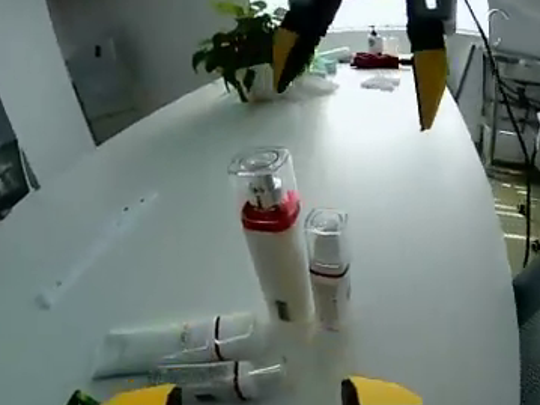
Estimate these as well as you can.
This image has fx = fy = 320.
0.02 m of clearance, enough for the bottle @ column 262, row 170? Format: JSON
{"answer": false}
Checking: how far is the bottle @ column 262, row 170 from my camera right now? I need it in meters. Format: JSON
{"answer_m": 0.206}
